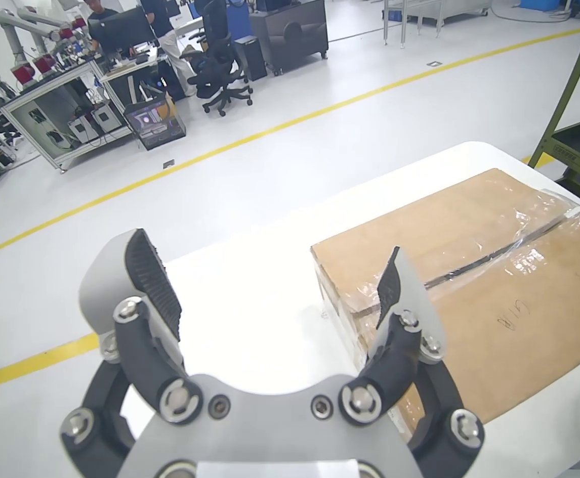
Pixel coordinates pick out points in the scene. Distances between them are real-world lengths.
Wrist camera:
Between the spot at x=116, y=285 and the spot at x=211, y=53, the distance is 3.09 m.
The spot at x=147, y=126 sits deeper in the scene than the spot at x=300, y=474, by 2.34 m.
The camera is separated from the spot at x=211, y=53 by 2.36 m.
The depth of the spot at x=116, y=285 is 0.08 m.
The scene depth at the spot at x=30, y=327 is 1.26 m.
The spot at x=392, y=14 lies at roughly 3.54 m from the camera.
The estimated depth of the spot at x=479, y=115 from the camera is 1.75 m.
